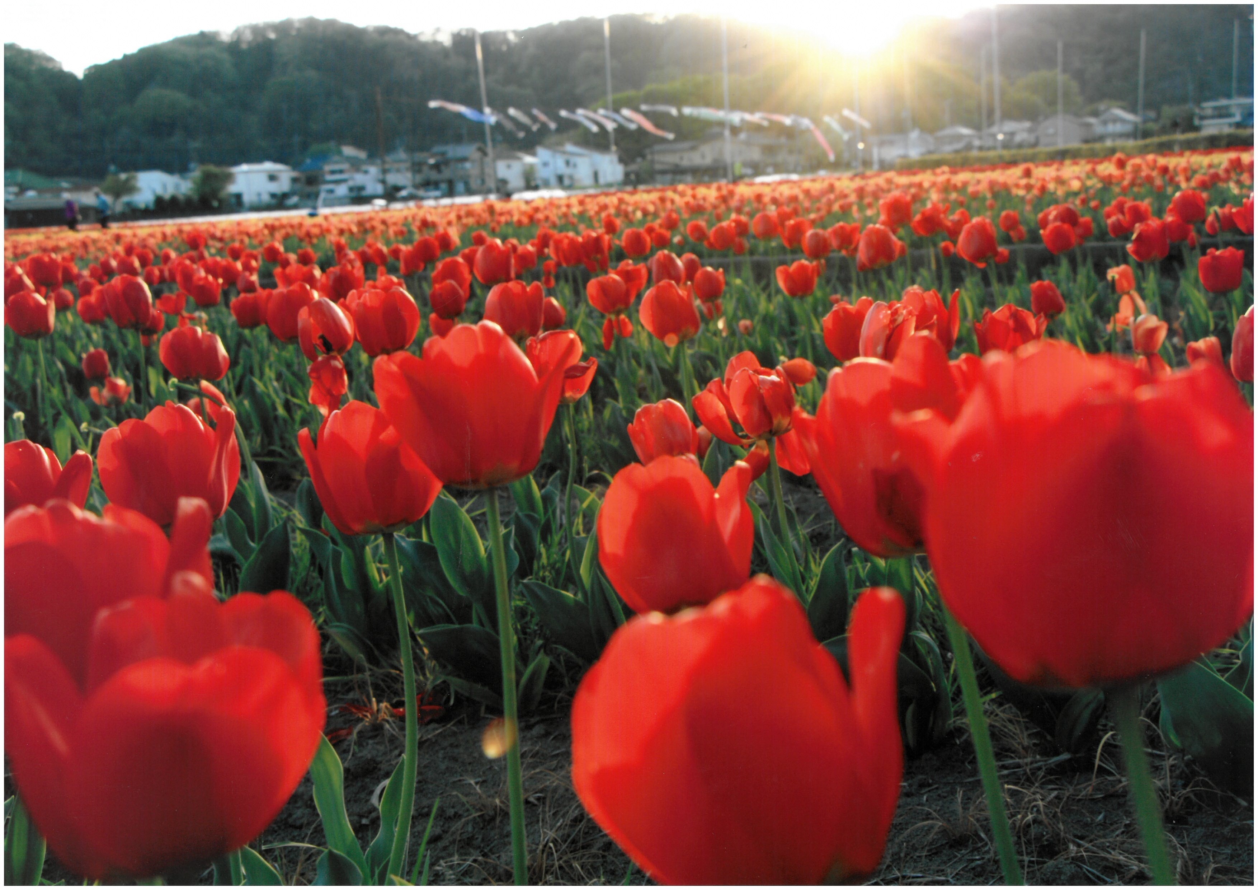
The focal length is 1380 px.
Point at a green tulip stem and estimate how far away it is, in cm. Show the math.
Pixel: (411, 715)
Edges: (389, 532), (404, 874)
Size in pixels = √((404 - 389)² + (874 - 532)²) = 342 px
True size ≈ 17.0 cm
Distance = focal length · true size / size in pixels = 1380 · 17.0 / 342 = 68.6 cm
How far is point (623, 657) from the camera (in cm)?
62.6
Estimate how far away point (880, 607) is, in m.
0.628
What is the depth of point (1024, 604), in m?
0.632
